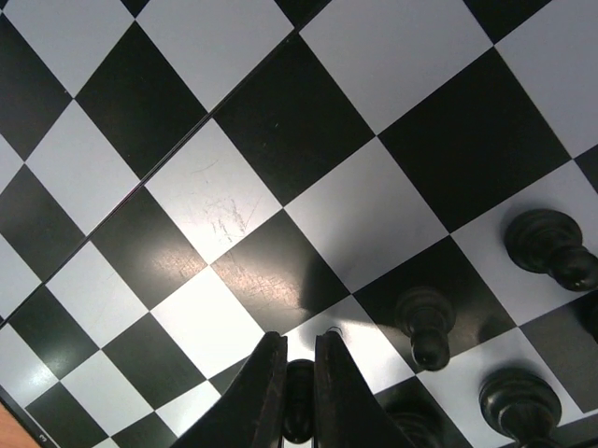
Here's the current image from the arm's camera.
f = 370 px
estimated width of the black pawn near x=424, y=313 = 1.3 cm
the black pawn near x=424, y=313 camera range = 9.1 cm
